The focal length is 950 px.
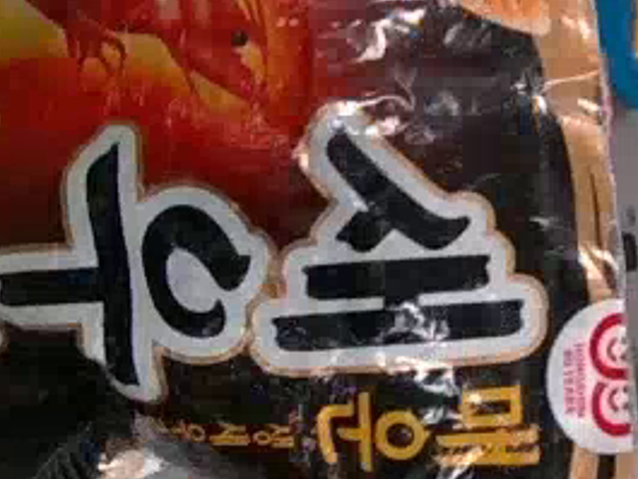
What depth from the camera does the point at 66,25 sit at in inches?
6.92

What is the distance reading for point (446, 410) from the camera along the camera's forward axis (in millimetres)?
155

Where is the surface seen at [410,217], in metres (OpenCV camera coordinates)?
(0.015, -0.004, 0.156)

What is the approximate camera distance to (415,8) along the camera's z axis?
15.9 cm

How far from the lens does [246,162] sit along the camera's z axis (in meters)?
0.163

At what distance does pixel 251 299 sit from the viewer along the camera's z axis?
0.164 metres

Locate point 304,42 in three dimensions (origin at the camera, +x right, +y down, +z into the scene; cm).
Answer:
(-0.2, -3.4, 16.1)

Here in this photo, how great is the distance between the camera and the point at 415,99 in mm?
158

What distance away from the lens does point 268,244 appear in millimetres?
162

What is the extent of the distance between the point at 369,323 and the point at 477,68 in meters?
0.046

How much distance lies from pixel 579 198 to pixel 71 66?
92mm

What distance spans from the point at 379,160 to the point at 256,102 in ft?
0.077

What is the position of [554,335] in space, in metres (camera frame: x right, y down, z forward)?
(0.038, 0.016, 0.153)

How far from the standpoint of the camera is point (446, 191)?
156mm

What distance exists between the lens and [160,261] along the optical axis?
16.9cm
